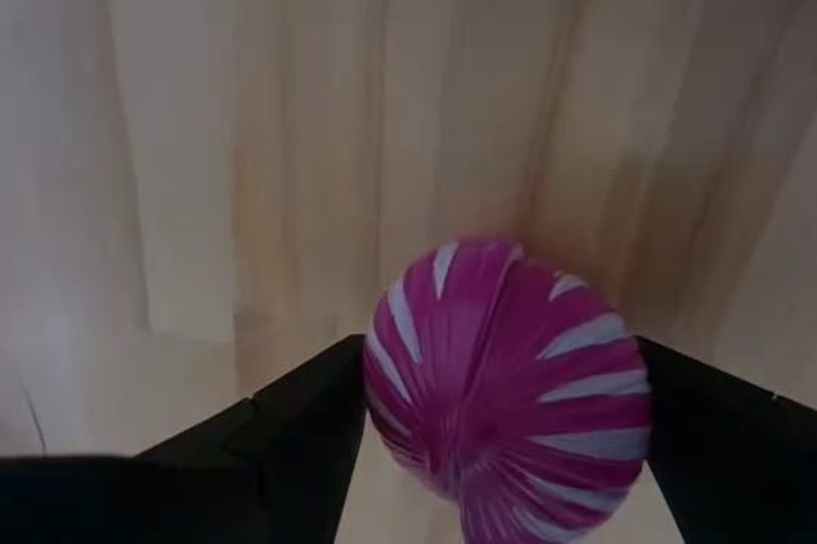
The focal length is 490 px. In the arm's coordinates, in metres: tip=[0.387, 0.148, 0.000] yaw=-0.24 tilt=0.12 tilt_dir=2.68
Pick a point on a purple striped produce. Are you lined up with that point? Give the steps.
Purple striped produce: at (504, 384)
Where the gripper would land: (496, 362)
Error right in the image ≈ 0.002 m
Error up in the image ≈ 0.009 m (as if seen from straight overhead; perspective puts the point's pixel below the landing spot)
Image right, in the arm's axes = (cos(yaw), sin(yaw)) = (cos(-0.24), sin(-0.24)) = (0.971, -0.238)
Image up, in the arm's axes = (-sin(yaw), cos(yaw)) = (0.238, 0.971)
Move = error right × image right + error up × image up = 0.002 × (0.971, -0.238) + 0.009 × (0.238, 0.971) = (0.004, 0.008) m
Target = tip + move = (0.387, 0.148) + (0.004, 0.008) = (0.391, 0.156) m
Distance to move = √(0.004² + 0.008²) = 0.009 m
Lined up (within 0.02 m)? 0.009 < 0.02, so yes
